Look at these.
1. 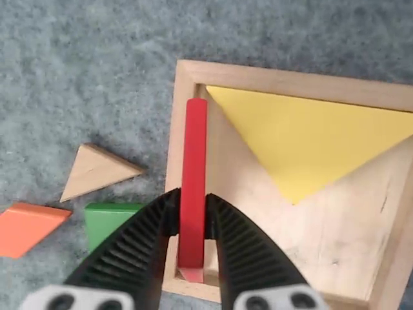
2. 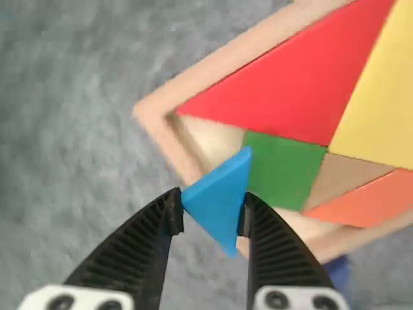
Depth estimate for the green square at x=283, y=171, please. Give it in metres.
0.131
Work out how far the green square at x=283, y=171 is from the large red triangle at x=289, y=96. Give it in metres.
0.033
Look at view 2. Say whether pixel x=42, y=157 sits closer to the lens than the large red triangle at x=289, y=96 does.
no
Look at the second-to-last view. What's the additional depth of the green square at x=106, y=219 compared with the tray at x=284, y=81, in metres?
0.027
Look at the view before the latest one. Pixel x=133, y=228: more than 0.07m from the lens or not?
yes
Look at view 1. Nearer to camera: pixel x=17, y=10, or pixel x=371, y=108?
pixel x=371, y=108
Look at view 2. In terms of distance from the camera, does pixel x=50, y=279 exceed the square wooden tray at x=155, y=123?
yes
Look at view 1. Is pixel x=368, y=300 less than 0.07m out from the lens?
no
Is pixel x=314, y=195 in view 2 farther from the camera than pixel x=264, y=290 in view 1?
yes
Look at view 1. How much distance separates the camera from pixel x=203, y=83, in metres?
0.142
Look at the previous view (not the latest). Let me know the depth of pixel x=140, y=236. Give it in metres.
0.097
